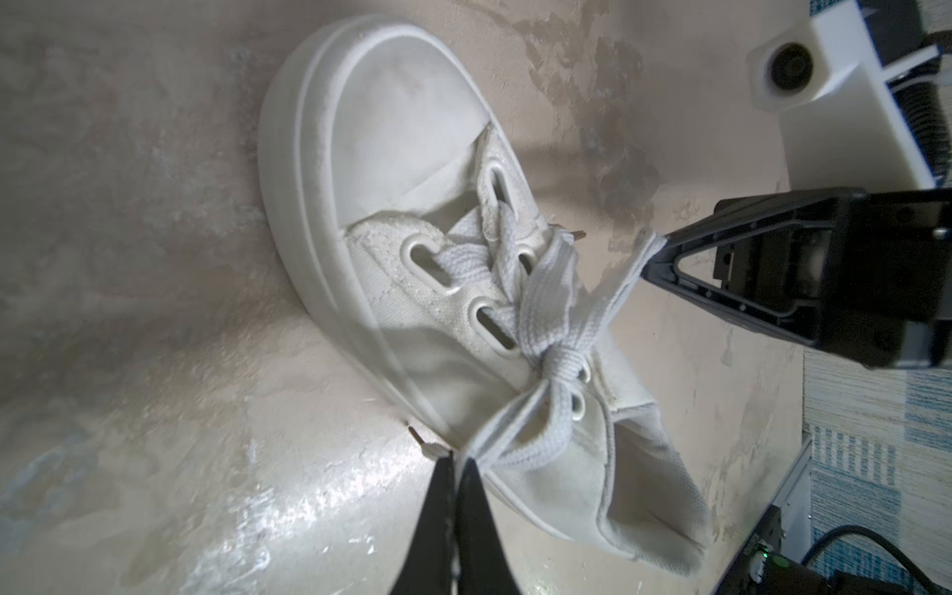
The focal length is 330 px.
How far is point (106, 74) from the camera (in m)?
0.103
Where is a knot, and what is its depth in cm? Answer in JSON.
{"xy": [563, 360], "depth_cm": 10.9}
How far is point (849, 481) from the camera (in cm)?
57.9
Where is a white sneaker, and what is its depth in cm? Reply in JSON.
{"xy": [394, 180], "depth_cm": 11.0}
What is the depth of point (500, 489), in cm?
11.4
